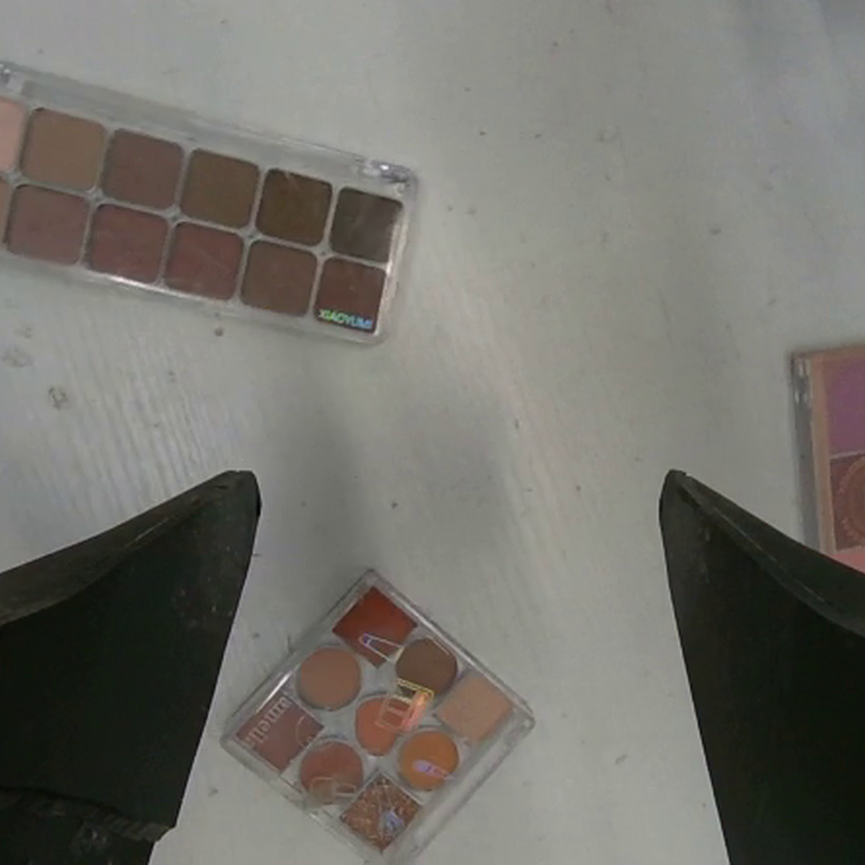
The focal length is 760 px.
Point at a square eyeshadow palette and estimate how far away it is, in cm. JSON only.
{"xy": [380, 714], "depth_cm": 23.4}
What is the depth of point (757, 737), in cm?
9.9
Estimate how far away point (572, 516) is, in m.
0.244
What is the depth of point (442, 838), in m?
0.242
